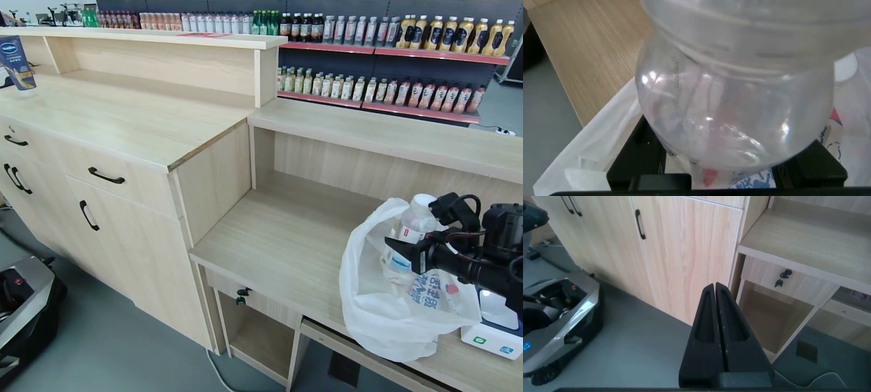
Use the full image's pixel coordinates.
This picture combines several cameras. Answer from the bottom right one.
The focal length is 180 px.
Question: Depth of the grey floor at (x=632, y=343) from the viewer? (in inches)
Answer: approx. 42.6 inches

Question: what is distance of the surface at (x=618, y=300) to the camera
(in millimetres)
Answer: approx. 1276 millimetres

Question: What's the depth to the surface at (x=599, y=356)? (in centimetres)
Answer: approx. 103.2 centimetres

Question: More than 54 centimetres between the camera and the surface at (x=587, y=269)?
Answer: yes

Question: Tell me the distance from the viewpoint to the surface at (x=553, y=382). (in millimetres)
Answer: approx. 957 millimetres

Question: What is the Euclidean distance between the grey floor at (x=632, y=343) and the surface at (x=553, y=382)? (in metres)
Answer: approx. 0.440 metres

